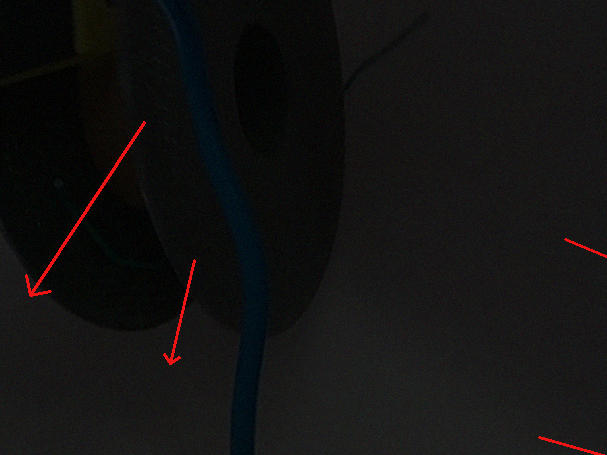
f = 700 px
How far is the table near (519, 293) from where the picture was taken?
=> Around 331 mm.
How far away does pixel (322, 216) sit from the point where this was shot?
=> Around 332 mm.
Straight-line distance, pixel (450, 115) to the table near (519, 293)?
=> Around 102 mm.
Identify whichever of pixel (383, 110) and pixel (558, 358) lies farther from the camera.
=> Pixel (383, 110).
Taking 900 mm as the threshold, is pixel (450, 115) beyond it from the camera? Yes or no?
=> No.
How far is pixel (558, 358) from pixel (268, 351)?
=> Around 137 mm.
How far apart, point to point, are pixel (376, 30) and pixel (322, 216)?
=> Around 136 mm.
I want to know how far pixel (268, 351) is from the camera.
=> Around 356 mm.
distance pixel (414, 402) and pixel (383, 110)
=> Around 158 mm.
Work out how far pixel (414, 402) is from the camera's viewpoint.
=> Around 325 mm.
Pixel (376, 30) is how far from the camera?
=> Around 410 mm.
